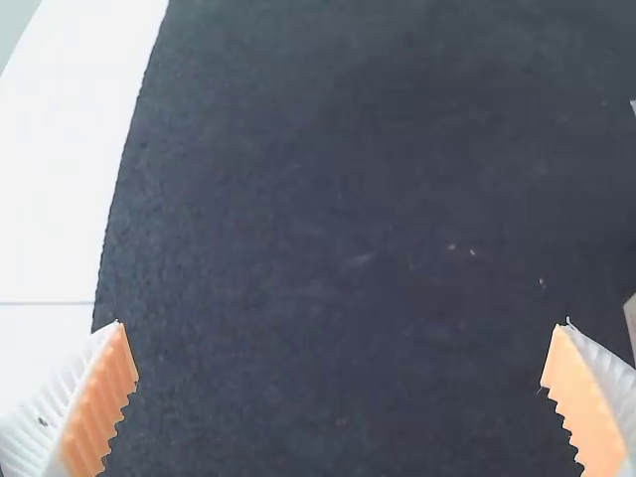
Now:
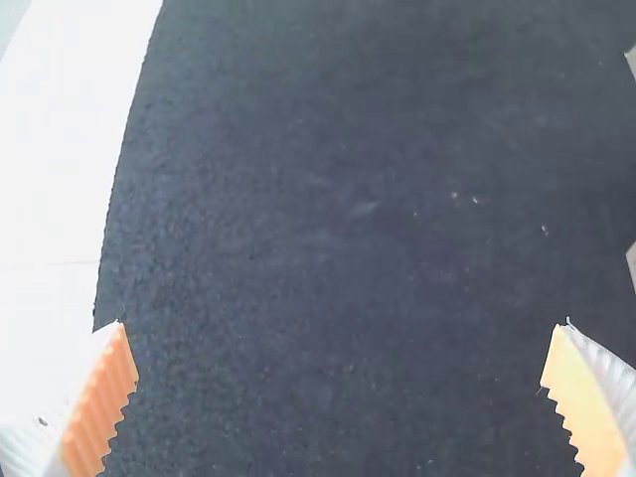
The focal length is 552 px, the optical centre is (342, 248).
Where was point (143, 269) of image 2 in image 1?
[137, 316]
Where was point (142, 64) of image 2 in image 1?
[137, 98]
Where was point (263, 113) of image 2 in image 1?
[259, 157]
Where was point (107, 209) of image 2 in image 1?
[101, 251]
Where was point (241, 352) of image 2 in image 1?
[235, 403]
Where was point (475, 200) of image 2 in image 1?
[472, 252]
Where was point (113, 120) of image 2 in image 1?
[108, 157]
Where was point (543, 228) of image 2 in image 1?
[540, 282]
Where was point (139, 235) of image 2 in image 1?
[133, 279]
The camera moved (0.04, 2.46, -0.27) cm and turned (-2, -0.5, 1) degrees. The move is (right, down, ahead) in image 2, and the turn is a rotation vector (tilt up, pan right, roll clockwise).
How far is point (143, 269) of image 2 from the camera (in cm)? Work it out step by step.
In image 1: (137, 316)
Lens distortion: too large to triangulate
Depth ≈ 40.7 cm
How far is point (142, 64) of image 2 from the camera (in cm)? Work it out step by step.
In image 1: (137, 98)
Lens distortion: too large to triangulate
Depth ≈ 51.3 cm
